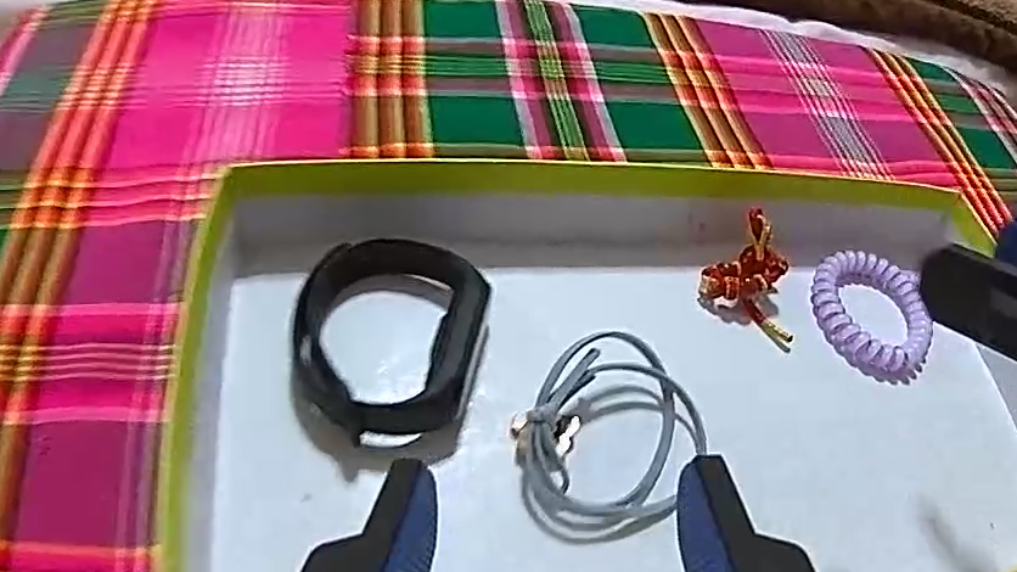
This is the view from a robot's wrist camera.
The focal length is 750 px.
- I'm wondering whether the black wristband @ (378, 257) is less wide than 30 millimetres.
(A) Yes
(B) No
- B
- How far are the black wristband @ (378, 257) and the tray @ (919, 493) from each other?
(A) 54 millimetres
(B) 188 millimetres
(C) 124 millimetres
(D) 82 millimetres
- B
